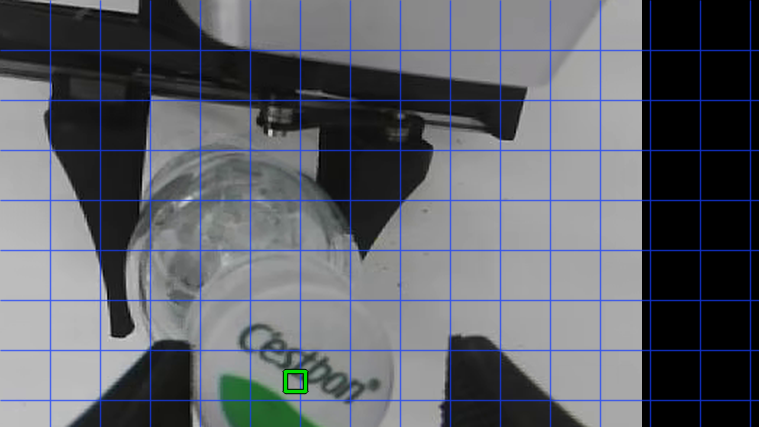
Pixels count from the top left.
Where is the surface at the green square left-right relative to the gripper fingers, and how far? Left 4 mm
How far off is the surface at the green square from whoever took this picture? About 98 mm
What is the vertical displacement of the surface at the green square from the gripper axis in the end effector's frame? Up 16 mm
